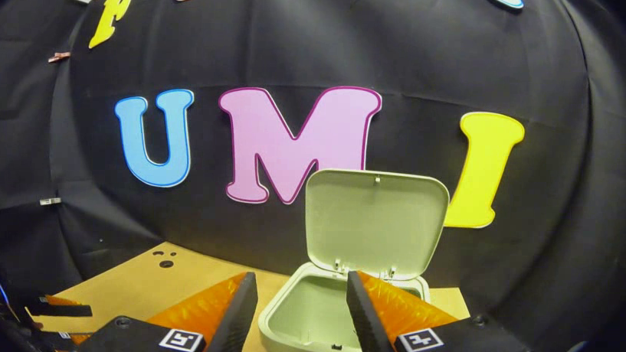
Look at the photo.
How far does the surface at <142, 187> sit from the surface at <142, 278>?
13.2 inches
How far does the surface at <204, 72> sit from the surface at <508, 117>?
26.8 inches
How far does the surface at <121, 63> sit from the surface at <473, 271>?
48.4 inches
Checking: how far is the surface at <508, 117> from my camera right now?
14.6 inches
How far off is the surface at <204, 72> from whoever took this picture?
19.2 inches
